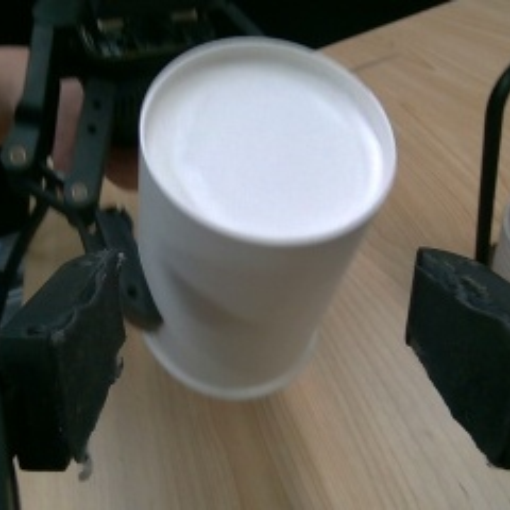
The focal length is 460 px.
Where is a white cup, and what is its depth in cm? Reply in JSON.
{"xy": [268, 143], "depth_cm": 11.4}
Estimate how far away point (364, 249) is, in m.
0.296
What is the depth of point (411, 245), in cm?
29.0
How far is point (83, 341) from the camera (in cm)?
7.2
